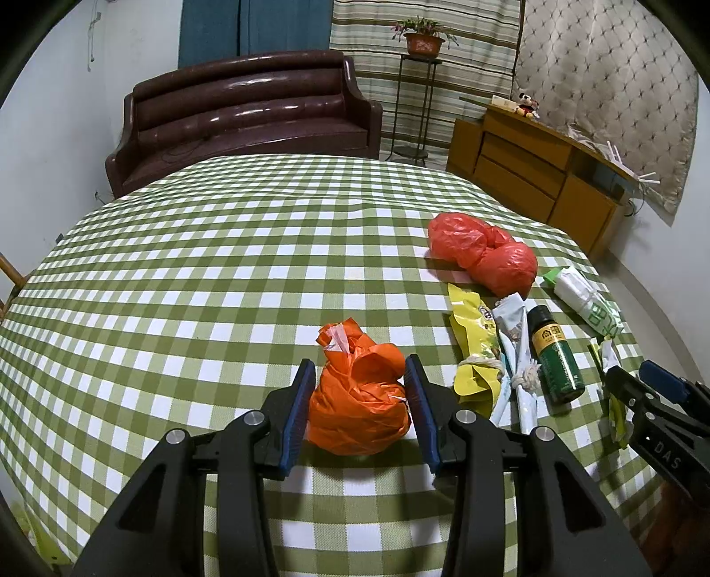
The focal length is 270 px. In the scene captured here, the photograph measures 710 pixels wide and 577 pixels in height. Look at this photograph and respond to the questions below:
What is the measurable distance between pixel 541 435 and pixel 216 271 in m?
0.23

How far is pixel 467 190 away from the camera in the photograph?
15.18 inches

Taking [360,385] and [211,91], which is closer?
[360,385]

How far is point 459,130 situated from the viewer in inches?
65.23

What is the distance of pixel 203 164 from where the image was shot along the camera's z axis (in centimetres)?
44.9

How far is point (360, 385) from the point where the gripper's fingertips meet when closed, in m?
0.03

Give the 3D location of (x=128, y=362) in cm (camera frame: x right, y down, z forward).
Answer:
(-16.2, 4.4, 13.6)

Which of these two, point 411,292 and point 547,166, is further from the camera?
point 547,166

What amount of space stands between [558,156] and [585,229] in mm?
425

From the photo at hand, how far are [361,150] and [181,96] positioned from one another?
4.803 feet

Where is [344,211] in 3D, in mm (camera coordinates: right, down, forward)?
(-15, -91, 272)

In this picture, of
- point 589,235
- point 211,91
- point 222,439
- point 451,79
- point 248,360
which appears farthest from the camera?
point 451,79

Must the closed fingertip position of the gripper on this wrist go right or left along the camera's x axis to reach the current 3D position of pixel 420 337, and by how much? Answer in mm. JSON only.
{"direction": "right", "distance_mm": 39}

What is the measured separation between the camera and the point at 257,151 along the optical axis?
4.561 feet

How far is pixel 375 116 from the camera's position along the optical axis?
1.54 m

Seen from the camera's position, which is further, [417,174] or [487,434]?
[417,174]

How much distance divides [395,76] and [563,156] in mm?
1450

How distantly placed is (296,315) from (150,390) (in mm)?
112

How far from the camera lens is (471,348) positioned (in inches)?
5.54

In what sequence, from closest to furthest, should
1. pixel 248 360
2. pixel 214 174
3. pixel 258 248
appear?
pixel 248 360
pixel 258 248
pixel 214 174

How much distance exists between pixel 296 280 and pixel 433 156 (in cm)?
228.6

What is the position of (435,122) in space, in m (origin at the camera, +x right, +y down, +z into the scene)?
(0.615, -1.433, 1.827)

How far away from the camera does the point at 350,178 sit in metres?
0.37

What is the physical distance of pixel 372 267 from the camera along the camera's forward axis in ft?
0.70

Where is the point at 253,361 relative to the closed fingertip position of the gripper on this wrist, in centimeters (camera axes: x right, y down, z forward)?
(-6.2, 0.2, 2.0)

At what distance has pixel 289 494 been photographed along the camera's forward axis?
101 millimetres

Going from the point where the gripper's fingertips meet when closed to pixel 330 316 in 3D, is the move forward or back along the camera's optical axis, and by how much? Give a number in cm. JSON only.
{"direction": "forward", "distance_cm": 4.7}
